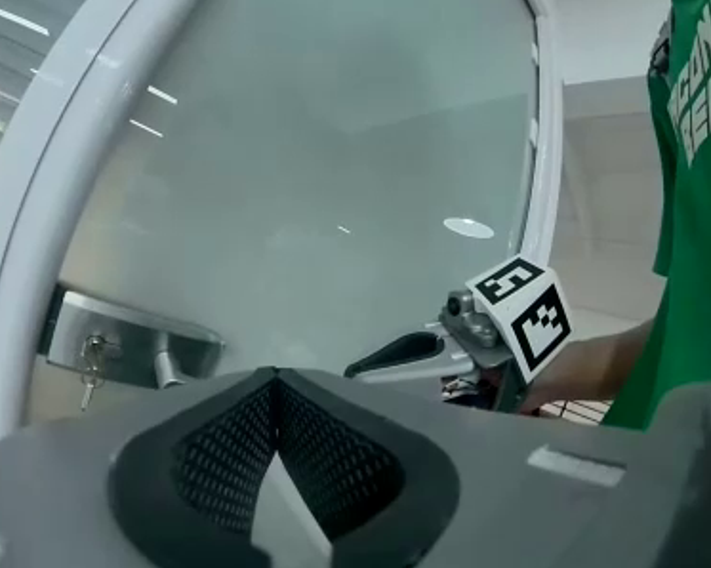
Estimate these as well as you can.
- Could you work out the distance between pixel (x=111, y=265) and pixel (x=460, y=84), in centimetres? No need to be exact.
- About 64 centimetres.
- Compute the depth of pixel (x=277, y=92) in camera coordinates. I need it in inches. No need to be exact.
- About 10 inches.
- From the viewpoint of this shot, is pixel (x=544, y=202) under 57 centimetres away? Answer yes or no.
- No.
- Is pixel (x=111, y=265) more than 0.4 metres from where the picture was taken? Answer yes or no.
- No.
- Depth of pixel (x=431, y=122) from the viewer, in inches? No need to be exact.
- About 17 inches.
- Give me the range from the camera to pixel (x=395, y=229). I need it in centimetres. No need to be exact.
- About 43 centimetres.
